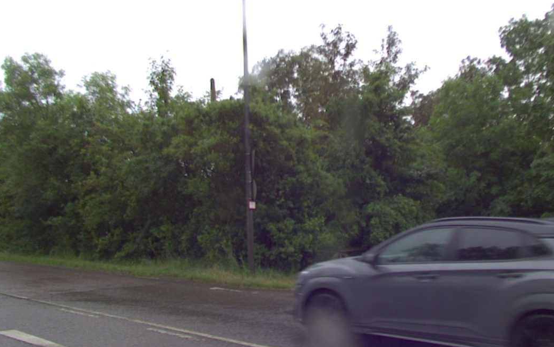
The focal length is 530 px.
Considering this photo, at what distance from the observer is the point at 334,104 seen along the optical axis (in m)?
20.5

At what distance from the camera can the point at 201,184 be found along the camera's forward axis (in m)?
14.8

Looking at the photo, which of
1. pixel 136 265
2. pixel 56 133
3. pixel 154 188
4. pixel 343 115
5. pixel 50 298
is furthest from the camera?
pixel 56 133

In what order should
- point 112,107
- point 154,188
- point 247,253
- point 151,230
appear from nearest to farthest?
point 247,253
point 154,188
point 151,230
point 112,107

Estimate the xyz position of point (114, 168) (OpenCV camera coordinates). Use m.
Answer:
(-5.99, -0.14, 20.08)

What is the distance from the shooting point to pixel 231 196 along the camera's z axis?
15248 mm

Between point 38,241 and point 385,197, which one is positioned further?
point 38,241

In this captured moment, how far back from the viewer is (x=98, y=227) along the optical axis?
23.1 m

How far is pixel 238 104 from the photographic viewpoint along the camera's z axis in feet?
50.2

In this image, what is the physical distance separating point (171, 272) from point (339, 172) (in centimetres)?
616

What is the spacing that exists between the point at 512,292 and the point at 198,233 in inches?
546

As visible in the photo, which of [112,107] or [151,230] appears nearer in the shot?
[151,230]

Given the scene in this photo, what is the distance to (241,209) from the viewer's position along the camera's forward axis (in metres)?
15.5

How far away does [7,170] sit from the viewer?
25.6 meters

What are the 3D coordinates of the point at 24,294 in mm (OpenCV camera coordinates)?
(-5184, 2431, 11030)

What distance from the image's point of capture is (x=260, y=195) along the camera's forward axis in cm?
1579

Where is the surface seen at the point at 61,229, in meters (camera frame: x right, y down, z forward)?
(-9.00, 2.31, 22.64)

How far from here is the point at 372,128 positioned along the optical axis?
17840mm

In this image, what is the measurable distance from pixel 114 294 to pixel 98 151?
1039 cm

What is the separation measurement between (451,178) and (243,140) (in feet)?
41.4

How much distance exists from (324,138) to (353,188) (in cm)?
211

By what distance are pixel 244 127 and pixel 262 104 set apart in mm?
810
